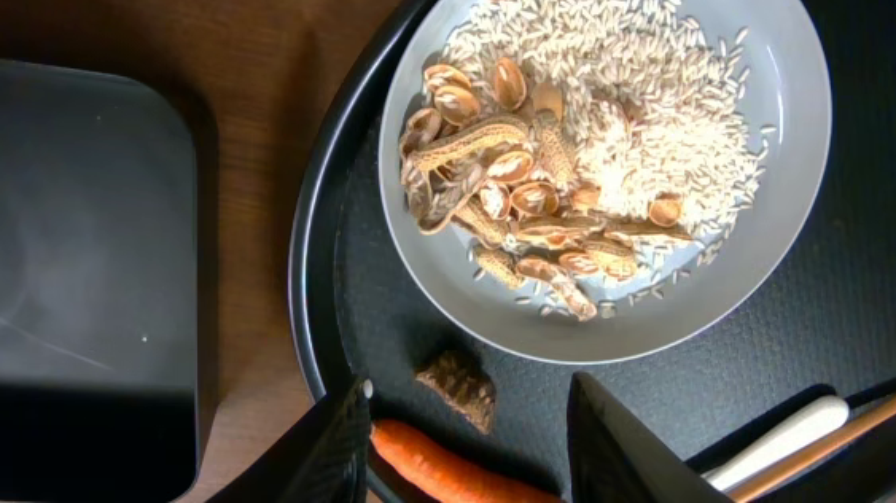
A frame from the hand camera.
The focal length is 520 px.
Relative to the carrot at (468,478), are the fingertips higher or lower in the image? In the image, the fingertips appear higher than the carrot at (468,478).
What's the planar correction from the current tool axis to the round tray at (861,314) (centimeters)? Aligning the claw with the round tray at (861,314) in gripper coordinates takes 20.5 cm right and 9.2 cm down.
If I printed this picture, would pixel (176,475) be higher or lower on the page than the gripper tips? Pixel (176,475) is lower in the picture.
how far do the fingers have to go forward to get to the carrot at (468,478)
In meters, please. 0.108 m forward.
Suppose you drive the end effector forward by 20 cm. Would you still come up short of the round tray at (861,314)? No.
